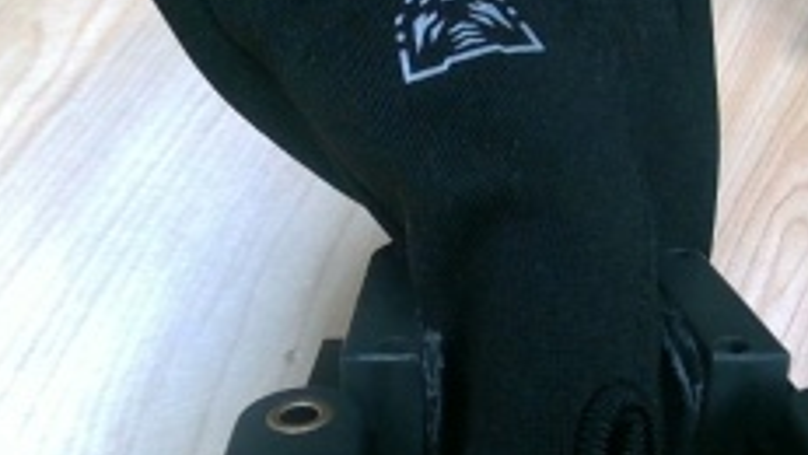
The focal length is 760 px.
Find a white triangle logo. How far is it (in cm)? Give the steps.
Position in the image: (466, 22)
Endpoints: (396, 29), (508, 2)
Span in the image = √((508 - 396)² + (29 - 2)²) = 115 px
True span ≈ 1.5 cm
Distance from the camera = focal length × true span / span in the image = 760 × 1.5 / 115 = 9.9 cm
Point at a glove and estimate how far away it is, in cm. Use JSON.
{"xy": [505, 99], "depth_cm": 9.3}
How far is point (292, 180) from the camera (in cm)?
22.4
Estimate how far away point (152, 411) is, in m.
0.20
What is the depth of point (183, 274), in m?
0.21
